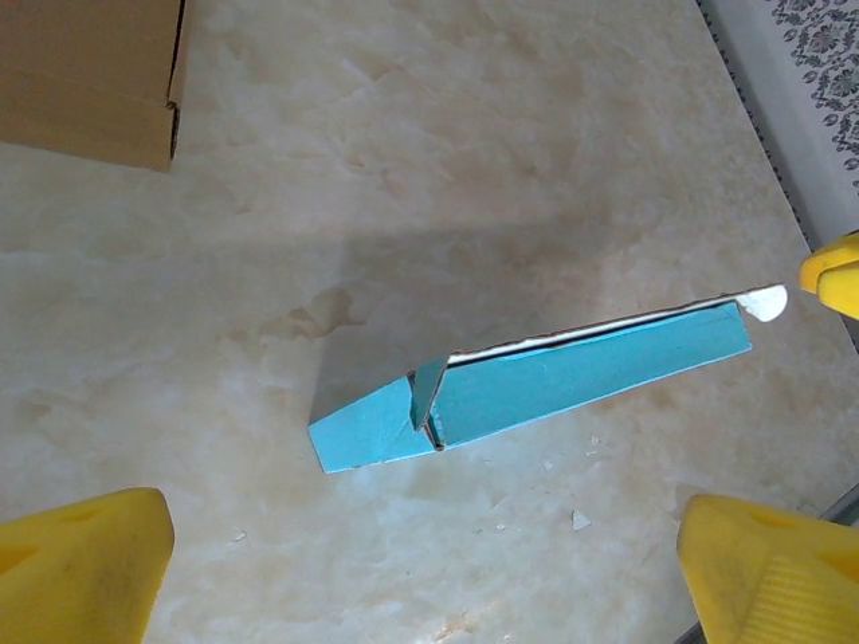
Query: Scanning the photo from its left edge to its right, does the centre come before or after the brown cardboard box at column 90, row 67?
Result: after
Query: On which side should I place a label so it sits over the brown cardboard box at column 90, row 67, right or left?
Result: left
